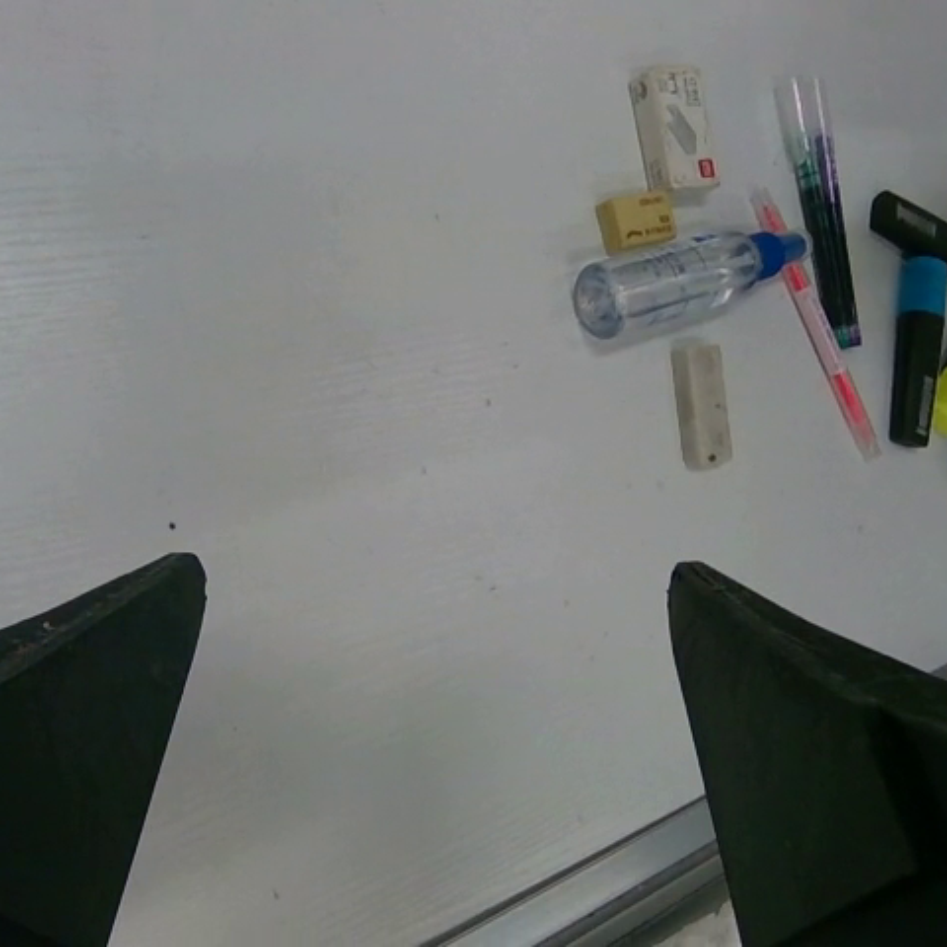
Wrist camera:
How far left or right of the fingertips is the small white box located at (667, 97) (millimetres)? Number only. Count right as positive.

+96

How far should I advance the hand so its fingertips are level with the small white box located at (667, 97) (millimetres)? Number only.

266

